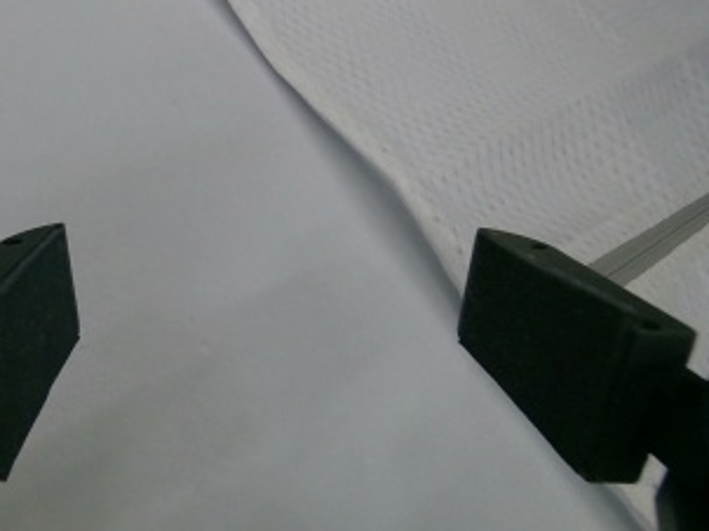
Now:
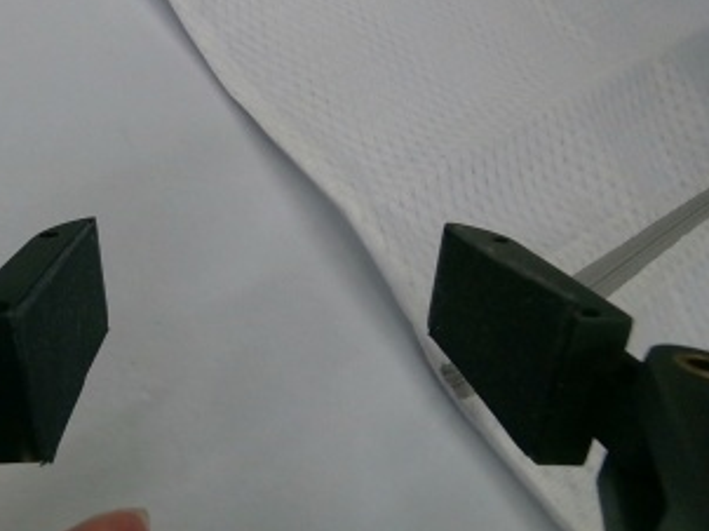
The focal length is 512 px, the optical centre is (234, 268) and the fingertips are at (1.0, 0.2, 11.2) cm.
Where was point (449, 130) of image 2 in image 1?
[486, 114]
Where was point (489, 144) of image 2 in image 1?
[525, 128]
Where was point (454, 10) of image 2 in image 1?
[486, 3]
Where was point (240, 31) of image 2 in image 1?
[285, 14]
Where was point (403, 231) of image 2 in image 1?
[447, 204]
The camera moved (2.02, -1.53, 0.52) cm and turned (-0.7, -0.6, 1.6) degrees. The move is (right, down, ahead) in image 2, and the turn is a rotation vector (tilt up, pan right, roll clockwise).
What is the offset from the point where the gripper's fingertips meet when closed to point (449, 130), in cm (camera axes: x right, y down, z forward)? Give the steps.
In image 1: (486, 114)
Lens distortion: small
With the camera's turn undone = (486, 114) rotated by (0.7, 0.6, -1.6) degrees = (489, 99)
Shift in x = 489 - 449 = 40 px
Pixels from centre = 489 - 234 = 255 px
Depth = (focal length × move right - pixels from centre × move ahead) / shift = (512 × 2.02 - 255 × 0.52) / 40 = (1034.24 - 132.6) / 40 = 901.64 / 40 = 22.5 cm
Right of the camera = (x - centre x) × depth / focal length = (449 - 234) × 22.5 / 512 = 9.4 cm
Down from the camera = (y - centre y) × depth / focal length = (130 - 268) × 22.5 / 512 = -6.1 cm
Offset = (right, down, depth) - fingertips = (9.4, -6.1, 22.5) - (1.0, 0.2, 11.2) = (8.4, -6.3, 11.3) cm
Between the fingers? no
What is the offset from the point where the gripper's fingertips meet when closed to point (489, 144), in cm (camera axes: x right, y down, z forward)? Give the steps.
In image 1: (525, 128)
Lens distortion: small
With the camera's turn undone = (525, 128) rotated by (0.7, 0.6, -1.6) degrees = (529, 112)
Shift in x = 529 - 489 = 40 px
Pixels from centre = 529 - 234 = 295 px
Depth = (focal length × move right - pixels from centre × move ahead) / shift = (512 × 2.02 - 295 × 0.52) / 40 = (1034.24 - 153.4) / 40 = 880.84 / 40 = 22.0 cm
Right of the camera = (x - centre x) × depth / focal length = (489 - 234) × 22.0 / 512 = 11.0 cm
Down from the camera = (y - centre y) × depth / focal length = (144 - 268) × 22.0 / 512 = -5.3 cm
Offset = (right, down, depth) - fingertips = (11.0, -5.3, 22.0) - (1.0, 0.2, 11.2) = (10.0, -5.5, 10.8) cm
Between the fingers? no
